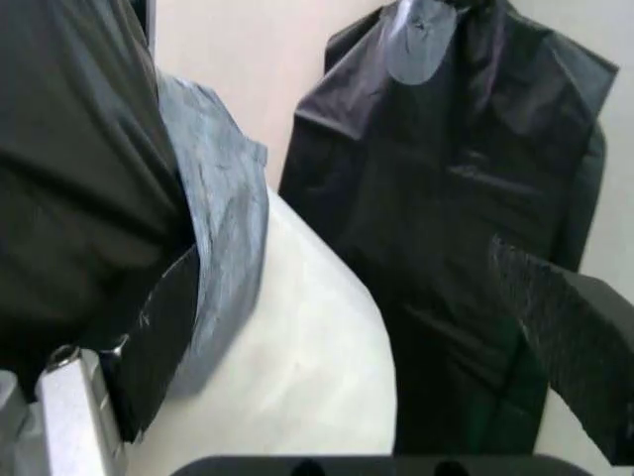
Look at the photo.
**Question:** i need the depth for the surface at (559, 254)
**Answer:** 23.7 cm

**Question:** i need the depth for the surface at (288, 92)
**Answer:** 44.9 cm

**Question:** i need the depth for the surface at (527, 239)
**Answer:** 25.0 cm

